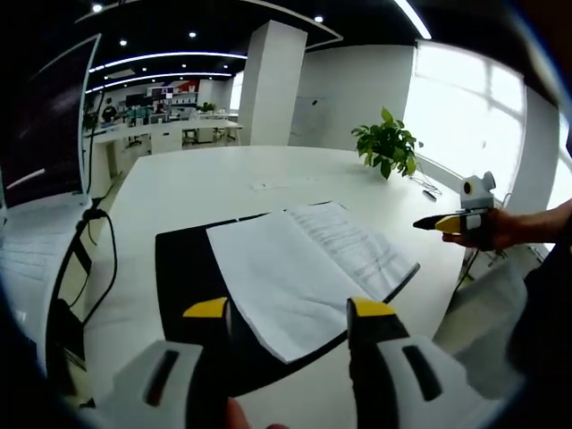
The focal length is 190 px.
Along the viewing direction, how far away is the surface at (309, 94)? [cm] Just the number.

312.7

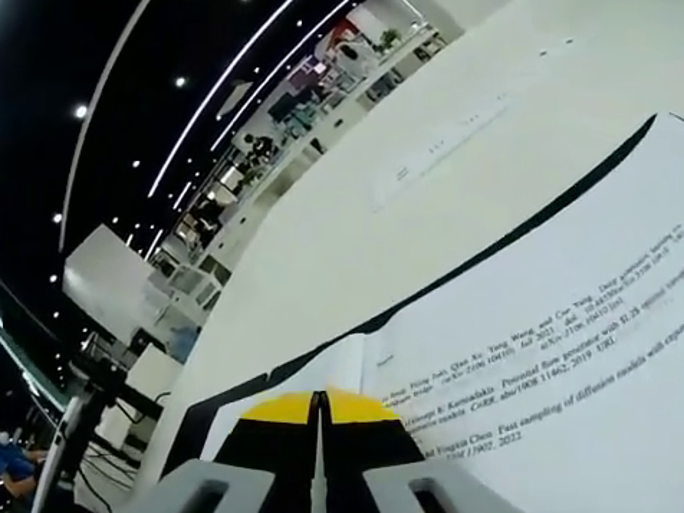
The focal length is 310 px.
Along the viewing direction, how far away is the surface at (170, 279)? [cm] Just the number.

293.3

